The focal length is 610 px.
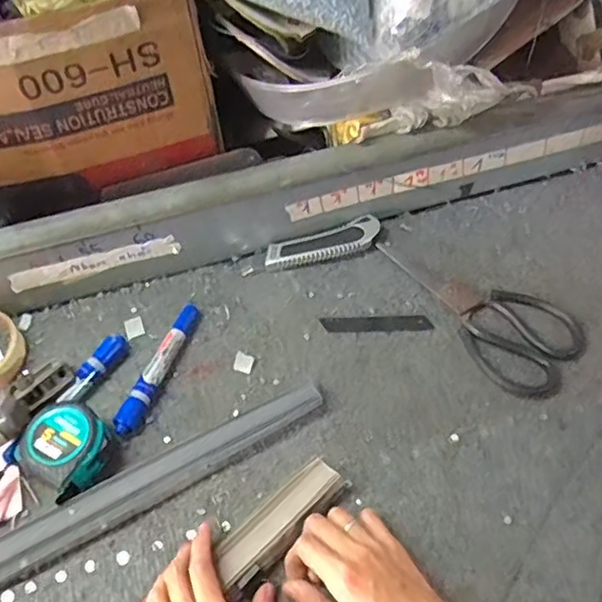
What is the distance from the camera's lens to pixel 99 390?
0.547 m

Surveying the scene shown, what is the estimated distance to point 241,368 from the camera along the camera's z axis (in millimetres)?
544

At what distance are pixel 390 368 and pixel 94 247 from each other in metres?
0.288

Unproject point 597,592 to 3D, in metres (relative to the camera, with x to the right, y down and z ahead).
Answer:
(0.207, 0.203, 0.424)

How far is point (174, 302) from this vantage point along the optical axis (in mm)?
593

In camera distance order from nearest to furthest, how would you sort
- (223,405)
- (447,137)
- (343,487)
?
(343,487)
(223,405)
(447,137)

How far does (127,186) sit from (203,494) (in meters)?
0.322

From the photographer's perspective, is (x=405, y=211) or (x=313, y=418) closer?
(x=313, y=418)

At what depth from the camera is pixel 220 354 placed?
1.828 ft

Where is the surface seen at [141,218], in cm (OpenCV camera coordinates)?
(-14.6, -7.5, 55.5)

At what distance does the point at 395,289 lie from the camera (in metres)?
0.588

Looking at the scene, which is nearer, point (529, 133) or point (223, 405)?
point (223, 405)

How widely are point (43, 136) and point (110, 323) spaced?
0.181m

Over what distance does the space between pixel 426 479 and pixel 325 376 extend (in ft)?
0.398

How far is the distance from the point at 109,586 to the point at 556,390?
389 mm

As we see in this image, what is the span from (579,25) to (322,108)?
0.278 metres

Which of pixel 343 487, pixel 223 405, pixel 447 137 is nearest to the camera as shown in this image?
pixel 343 487

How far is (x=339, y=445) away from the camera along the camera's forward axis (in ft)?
1.632

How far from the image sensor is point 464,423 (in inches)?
20.03

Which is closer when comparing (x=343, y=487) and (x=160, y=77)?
(x=343, y=487)

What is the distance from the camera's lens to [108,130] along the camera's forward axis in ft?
1.873

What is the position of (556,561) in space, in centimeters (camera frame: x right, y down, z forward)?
(18.4, 18.8, 43.9)

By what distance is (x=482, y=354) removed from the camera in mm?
541
